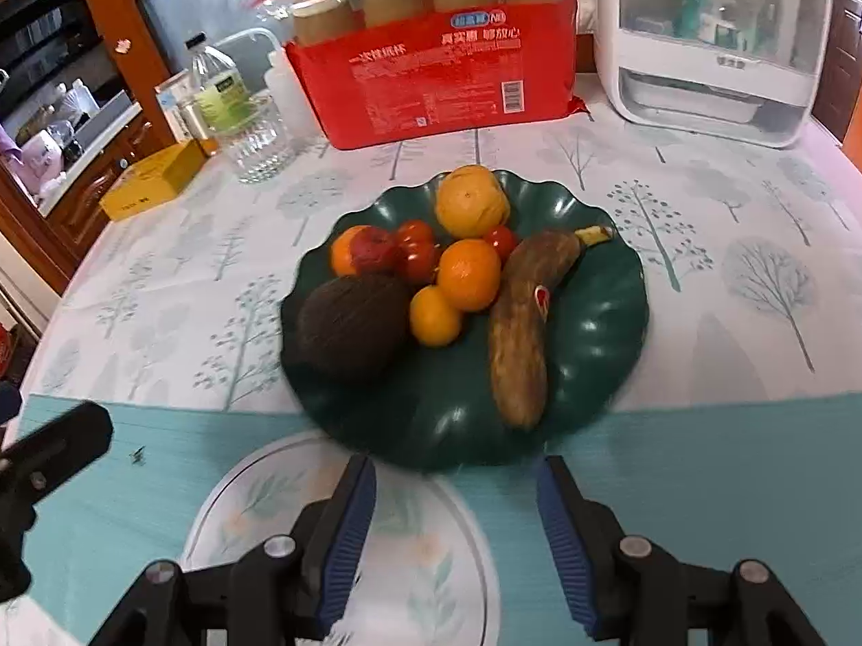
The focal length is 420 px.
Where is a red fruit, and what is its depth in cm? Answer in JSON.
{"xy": [376, 254], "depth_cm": 25.0}
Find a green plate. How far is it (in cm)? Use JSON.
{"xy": [428, 415], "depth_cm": 24.1}
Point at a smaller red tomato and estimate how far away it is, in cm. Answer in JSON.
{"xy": [413, 232], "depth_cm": 29.5}
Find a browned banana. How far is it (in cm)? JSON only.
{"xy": [540, 263], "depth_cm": 24.5}
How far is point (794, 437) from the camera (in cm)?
19.6
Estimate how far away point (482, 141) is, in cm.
40.1
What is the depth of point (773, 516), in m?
0.177
